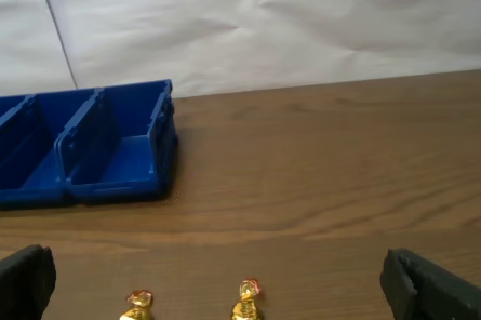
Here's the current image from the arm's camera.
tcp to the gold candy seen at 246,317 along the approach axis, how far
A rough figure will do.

9 cm

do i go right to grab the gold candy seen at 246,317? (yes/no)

yes

